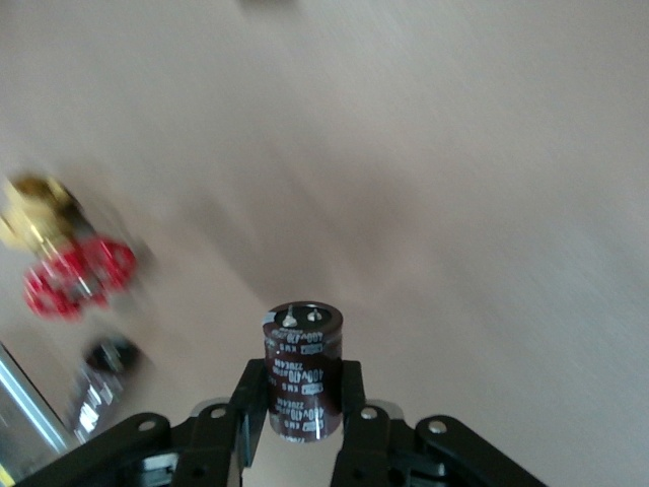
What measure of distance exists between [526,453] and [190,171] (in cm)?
22.6

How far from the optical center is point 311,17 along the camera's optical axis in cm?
16.1

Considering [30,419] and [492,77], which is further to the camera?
[30,419]

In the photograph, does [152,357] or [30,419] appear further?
[30,419]

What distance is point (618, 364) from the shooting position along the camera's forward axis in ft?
0.59

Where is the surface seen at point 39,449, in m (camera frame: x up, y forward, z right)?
(-0.142, 0.273, -0.202)

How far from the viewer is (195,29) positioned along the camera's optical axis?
17.3 cm

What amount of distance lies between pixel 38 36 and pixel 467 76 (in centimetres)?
20.3

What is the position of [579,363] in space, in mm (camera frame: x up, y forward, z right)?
(-54, 182, 118)

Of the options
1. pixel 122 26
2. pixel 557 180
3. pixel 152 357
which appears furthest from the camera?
pixel 152 357

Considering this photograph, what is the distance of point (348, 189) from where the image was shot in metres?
0.18

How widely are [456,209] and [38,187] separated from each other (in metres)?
0.21

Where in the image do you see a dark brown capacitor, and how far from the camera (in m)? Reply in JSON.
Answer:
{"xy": [302, 365], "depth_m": 0.131}

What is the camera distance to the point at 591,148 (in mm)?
153

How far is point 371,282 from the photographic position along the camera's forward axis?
19.3cm

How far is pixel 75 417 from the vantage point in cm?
23.3

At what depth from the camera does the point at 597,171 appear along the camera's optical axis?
155mm

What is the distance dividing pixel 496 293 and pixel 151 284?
0.18m
